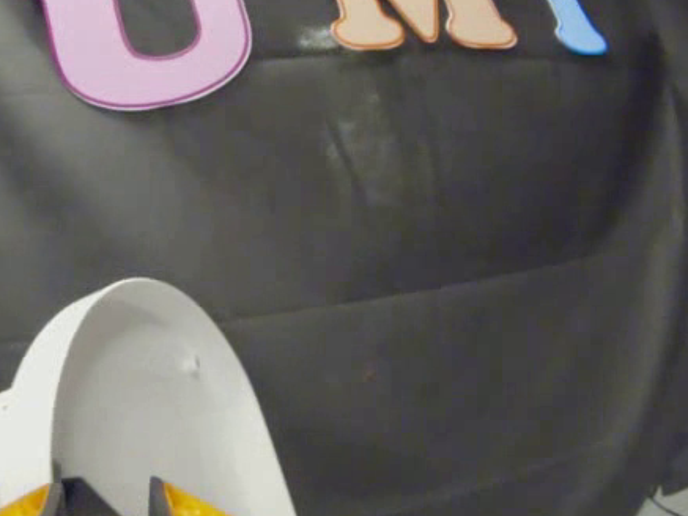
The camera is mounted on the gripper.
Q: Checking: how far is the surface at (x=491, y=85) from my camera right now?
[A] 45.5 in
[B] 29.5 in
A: B
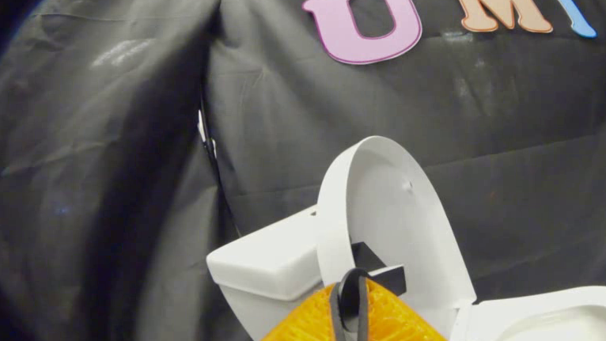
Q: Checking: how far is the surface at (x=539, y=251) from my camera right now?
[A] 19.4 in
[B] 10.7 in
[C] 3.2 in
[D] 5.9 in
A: A
